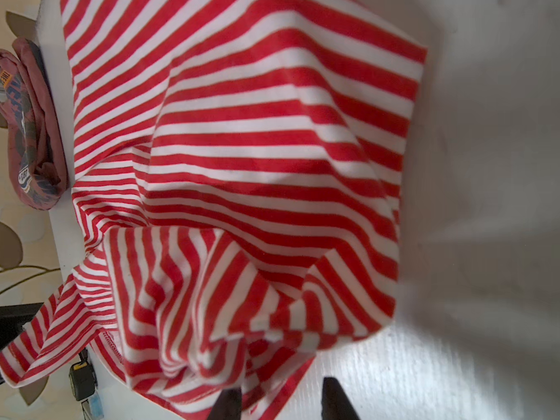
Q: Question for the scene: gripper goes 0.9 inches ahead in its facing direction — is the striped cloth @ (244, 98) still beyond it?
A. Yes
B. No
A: A
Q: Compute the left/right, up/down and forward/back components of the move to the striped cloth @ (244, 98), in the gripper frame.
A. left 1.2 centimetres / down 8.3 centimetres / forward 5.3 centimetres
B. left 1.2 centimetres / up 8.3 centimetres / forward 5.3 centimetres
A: B
